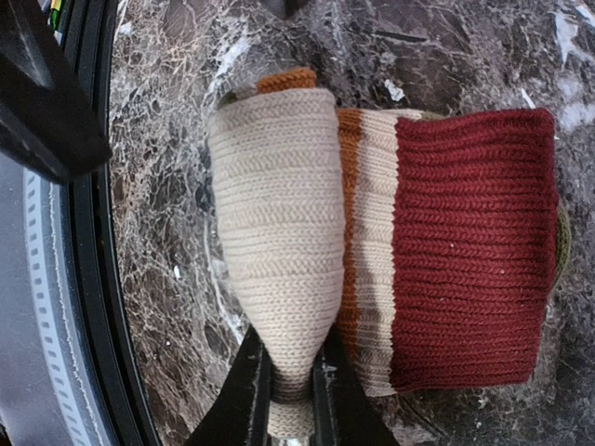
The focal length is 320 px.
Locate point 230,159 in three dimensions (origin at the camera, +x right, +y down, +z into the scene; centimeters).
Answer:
(-1.4, -1.5, 7.3)

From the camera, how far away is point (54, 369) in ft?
0.58

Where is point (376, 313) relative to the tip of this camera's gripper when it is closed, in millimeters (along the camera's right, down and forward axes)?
(23, -6, 0)

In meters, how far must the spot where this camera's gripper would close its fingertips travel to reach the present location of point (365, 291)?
0.02

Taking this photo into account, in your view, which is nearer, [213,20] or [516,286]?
[516,286]

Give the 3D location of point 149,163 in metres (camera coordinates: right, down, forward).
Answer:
(-0.062, -0.027, 0.132)

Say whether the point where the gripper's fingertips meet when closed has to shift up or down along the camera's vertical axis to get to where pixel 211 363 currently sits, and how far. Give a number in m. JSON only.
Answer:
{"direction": "down", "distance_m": 0.026}

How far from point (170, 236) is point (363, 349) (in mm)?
87

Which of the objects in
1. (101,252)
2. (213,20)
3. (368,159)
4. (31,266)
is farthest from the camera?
(31,266)

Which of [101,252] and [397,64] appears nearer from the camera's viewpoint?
[397,64]

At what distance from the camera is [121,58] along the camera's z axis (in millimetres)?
146

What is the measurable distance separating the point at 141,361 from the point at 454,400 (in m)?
0.14

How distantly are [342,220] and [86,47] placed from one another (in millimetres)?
212

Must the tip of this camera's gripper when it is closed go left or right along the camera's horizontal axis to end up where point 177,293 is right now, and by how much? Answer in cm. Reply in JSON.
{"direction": "left", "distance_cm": 4.7}

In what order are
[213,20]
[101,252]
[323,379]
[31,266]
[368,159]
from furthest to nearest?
[31,266] > [101,252] > [213,20] > [368,159] > [323,379]

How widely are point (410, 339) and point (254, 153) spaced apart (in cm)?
6.1

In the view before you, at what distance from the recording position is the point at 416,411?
0.279 ft

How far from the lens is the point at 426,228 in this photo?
73mm

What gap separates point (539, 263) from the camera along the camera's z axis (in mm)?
59

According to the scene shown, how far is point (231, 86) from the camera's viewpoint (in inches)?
4.47

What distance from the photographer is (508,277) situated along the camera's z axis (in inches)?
2.48

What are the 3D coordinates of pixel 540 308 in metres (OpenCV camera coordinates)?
(0.063, 0.021, 0.060)

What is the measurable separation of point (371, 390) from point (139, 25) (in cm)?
20.0

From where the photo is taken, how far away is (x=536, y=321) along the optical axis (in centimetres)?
6.1

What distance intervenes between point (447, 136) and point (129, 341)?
0.16 m

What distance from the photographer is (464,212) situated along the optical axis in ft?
0.22

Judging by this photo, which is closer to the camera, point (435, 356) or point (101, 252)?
point (435, 356)
